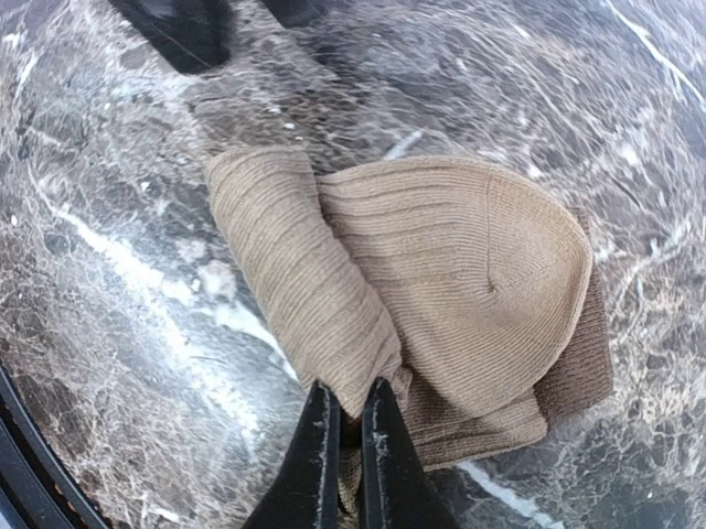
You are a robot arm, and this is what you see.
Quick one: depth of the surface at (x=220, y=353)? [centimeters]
10.9cm.
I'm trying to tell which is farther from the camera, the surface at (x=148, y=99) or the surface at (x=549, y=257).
The surface at (x=148, y=99).
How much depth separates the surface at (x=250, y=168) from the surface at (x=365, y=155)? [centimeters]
2.9cm.
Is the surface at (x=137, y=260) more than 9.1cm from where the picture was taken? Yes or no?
Yes.
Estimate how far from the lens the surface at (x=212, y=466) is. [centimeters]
10.3cm.
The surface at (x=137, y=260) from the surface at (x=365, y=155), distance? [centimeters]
8.4cm.
